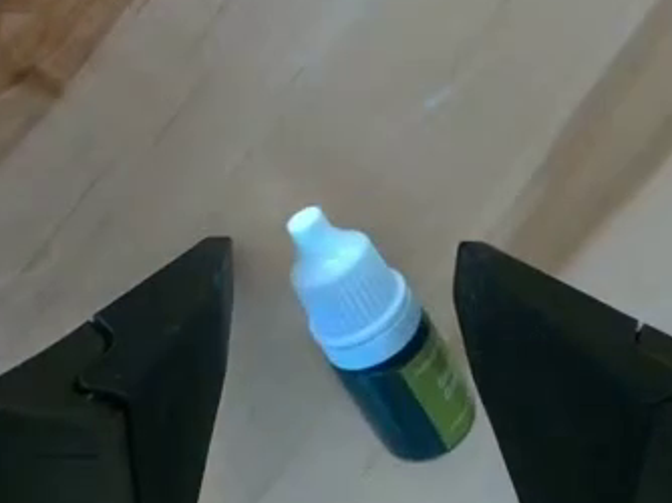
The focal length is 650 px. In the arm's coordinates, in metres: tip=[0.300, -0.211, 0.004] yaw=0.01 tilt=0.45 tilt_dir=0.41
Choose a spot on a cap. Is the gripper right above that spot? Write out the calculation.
Cap: at (359, 302)
Going straight down, the gripper lands at: (354, 275)
Error right in the picture ≈ -0.006 m
Error up in the picture ≈ 0.000 m
Picture right, in the arm's axes = (cos(yaw), sin(yaw)) = (cos(0.01), sin(0.01)) = (1.000, 0.010)
Picture up, in the arm's axes = (-sin(yaw), cos(yaw)) = (-0.010, 1.000)
Move = error right × picture right + error up × picture up = -0.006 × (1.000, 0.010) + 0.000 × (-0.010, 1.000) = (-0.006, 0.000) m
Target = tip + move = (0.300, -0.211) + (-0.006, 0.000) = (0.294, -0.211) m
Distance to move = √((-0.006)² + 0.000²) = 0.006 m
Lined up (within 0.02 m)? 0.006 < 0.02, so yes
